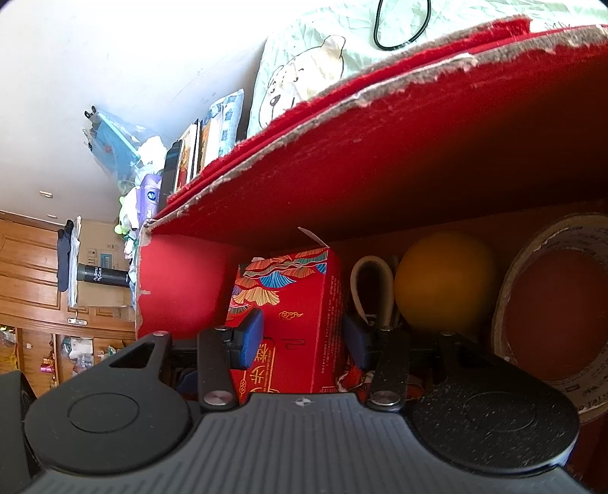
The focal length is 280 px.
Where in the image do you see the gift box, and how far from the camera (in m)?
[292,303], 0.132 m

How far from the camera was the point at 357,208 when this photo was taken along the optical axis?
0.134 metres

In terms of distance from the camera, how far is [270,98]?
335 mm

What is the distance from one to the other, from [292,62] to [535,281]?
36.8cm

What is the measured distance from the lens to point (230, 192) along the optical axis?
0.113 metres

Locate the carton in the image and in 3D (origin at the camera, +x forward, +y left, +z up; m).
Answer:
(379, 182), at (0.105, -0.029, 0.022)

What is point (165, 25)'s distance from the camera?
0.315 m

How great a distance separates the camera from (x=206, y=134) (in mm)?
422

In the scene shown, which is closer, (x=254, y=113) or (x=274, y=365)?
(x=274, y=365)

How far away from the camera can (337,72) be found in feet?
0.858

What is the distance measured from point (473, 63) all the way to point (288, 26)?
0.439m

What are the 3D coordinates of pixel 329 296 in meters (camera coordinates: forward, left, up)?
(0.128, -0.011, -0.026)

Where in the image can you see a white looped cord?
(369, 281)

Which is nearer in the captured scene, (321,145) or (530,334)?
(321,145)

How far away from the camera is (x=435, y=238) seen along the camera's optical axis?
4.53 inches

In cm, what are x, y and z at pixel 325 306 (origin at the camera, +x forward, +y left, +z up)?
(12.4, -0.9, -3.0)

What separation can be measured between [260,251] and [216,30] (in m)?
0.392

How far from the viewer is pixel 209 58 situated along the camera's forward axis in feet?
1.320

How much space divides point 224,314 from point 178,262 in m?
0.057

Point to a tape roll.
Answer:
(546, 314)

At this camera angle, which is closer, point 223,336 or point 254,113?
point 223,336

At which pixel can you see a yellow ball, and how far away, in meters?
(444, 281), 0.103 meters
